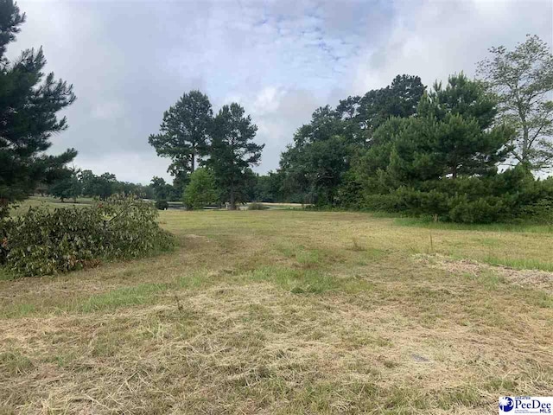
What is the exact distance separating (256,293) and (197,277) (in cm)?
113

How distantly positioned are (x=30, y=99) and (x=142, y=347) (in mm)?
5335

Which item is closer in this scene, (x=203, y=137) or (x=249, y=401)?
(x=249, y=401)

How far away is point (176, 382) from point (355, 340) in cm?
136

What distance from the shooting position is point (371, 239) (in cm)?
856

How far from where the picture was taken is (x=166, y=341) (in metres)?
2.50

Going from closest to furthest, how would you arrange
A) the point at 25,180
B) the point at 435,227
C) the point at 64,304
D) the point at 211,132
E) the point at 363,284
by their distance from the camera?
the point at 64,304 < the point at 363,284 < the point at 25,180 < the point at 435,227 < the point at 211,132

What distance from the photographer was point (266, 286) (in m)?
4.05

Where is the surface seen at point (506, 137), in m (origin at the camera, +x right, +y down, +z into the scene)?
(7.66, -2.31, 10.60)

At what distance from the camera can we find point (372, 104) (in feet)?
115

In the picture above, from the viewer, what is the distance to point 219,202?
34.5m

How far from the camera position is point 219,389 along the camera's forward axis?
6.23ft

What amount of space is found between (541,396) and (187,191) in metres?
29.5

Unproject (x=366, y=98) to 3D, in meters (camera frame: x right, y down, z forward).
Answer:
(11.22, -13.48, 39.59)

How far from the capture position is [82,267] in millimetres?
5238

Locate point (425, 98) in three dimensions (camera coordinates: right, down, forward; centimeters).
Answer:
(600, -437, 1283)

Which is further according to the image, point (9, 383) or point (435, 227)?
point (435, 227)

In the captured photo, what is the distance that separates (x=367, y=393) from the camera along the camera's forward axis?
185 cm

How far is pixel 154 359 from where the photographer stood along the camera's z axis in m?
2.22

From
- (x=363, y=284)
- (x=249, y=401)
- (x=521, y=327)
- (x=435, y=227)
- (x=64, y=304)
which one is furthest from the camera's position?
(x=435, y=227)

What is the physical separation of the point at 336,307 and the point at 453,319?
1.09 meters

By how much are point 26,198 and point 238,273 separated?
4.13 metres

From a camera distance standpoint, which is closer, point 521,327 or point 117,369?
point 117,369
